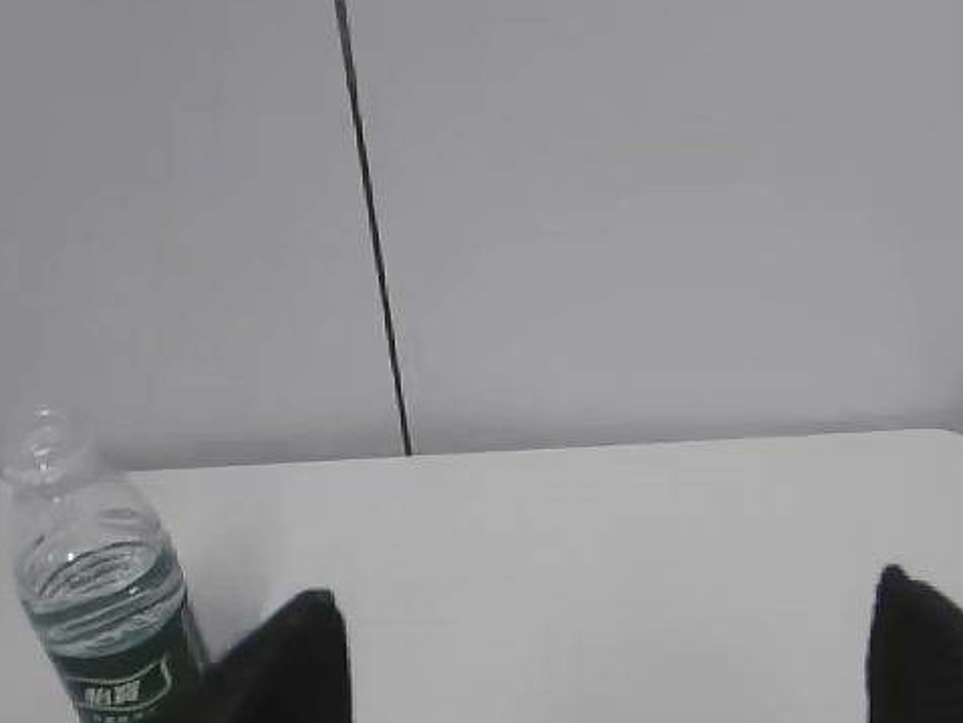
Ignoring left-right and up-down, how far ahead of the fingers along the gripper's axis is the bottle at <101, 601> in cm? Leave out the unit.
24
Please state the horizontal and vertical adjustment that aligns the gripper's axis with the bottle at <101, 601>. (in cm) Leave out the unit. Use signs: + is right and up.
[-20, -15]
